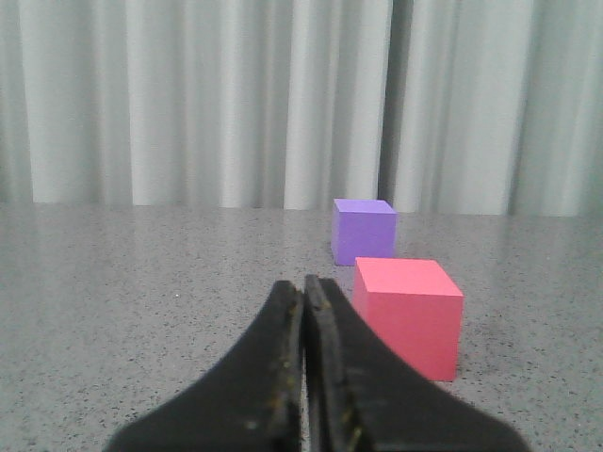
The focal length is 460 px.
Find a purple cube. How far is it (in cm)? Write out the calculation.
Position in the image: (363, 233)
Edge pixels: (331, 231), (394, 233)
Apparent span = sqrt((394 - 331)**2 + (233 - 231)**2) = 63 px
Actual span ~ 6.7 cm
Distance from the camera = focal length * actual span / apparent span = 460 * 6.7 / 63 = 48.9 cm
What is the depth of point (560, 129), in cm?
73.9
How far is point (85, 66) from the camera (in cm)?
66.9
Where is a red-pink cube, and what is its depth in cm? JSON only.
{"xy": [407, 298], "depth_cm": 28.3}
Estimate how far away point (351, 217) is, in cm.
47.1
